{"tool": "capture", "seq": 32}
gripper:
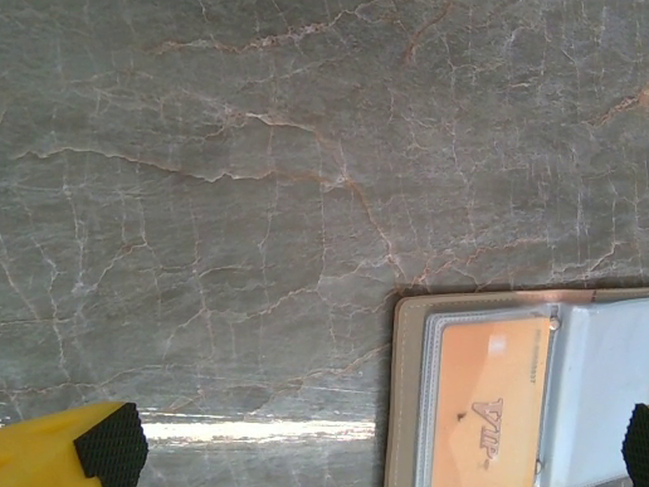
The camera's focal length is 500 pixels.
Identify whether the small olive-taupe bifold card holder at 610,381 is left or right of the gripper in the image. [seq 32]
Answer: Right
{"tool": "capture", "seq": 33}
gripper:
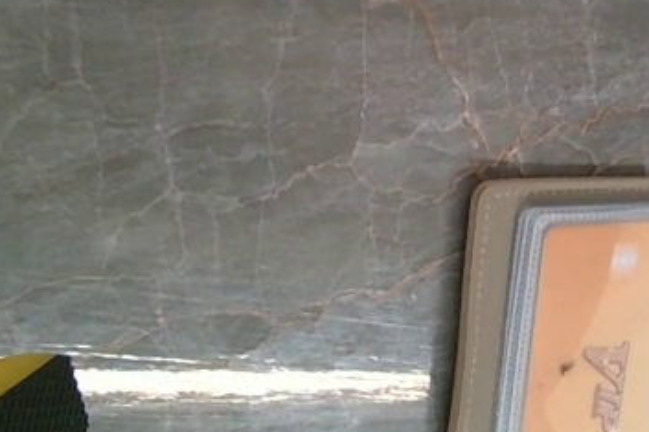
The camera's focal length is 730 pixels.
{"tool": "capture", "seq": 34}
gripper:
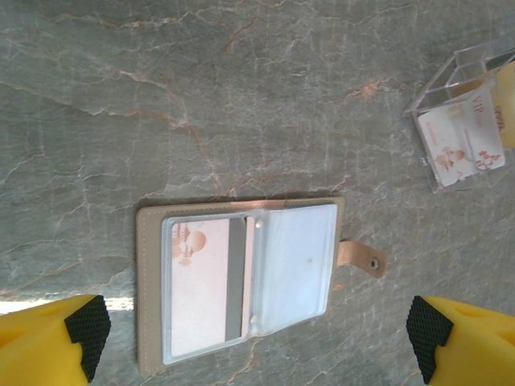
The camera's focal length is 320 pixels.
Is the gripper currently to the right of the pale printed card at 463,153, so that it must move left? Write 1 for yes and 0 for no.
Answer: 0
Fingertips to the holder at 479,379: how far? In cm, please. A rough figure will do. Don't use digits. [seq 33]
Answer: Ten centimetres
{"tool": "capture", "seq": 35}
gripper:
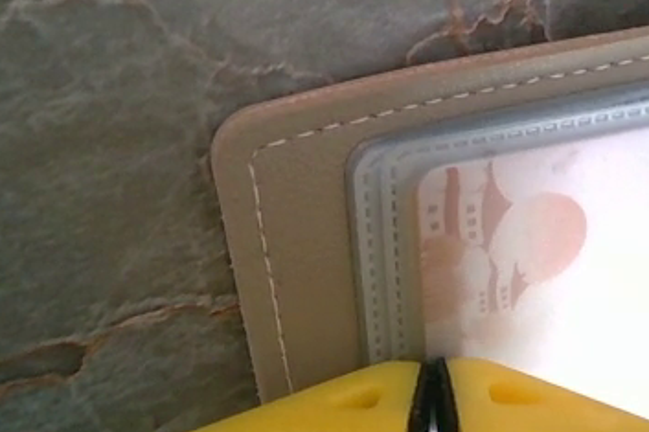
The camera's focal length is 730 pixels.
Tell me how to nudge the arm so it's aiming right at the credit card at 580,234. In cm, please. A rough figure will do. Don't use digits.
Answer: Right: two centimetres, up: two centimetres
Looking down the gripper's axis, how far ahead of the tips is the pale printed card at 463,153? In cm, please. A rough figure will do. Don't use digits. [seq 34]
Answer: Twenty-one centimetres
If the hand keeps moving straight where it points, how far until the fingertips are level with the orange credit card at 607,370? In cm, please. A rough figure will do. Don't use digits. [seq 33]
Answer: Eight centimetres
